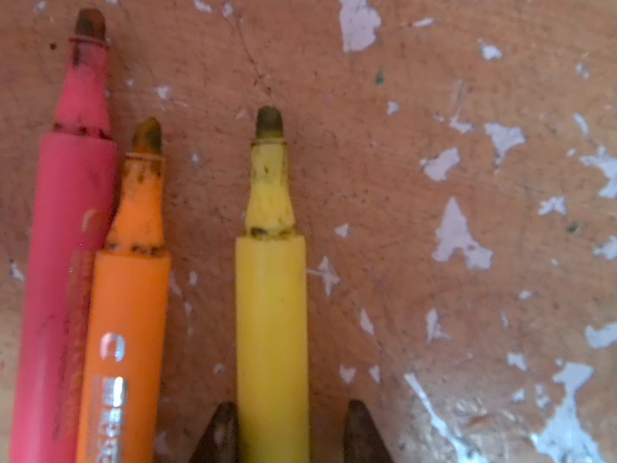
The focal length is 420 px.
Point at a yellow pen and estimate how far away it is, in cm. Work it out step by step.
Position in the image: (286, 403)
Opposite edges: (237, 340), (307, 338)
Apparent size = √((307 − 237)² + (340 − 338)²) = 70 px
Real size ≈ 1.4 cm
Distance = focal length × real size ÷ apparent size = 420 × 1.4 ÷ 70 = 8.4 cm
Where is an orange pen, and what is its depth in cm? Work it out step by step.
Position in the image: (130, 282)
Opposite edges: (87, 343), (162, 349)
Apparent size = √((162 − 87)² + (349 − 343)²) = 75 px
Real size ≈ 1.5 cm
Distance = focal length × real size ÷ apparent size = 420 × 1.5 ÷ 75 = 8.4 cm
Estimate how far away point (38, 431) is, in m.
0.09
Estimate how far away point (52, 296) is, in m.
0.08
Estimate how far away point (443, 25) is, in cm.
9.7
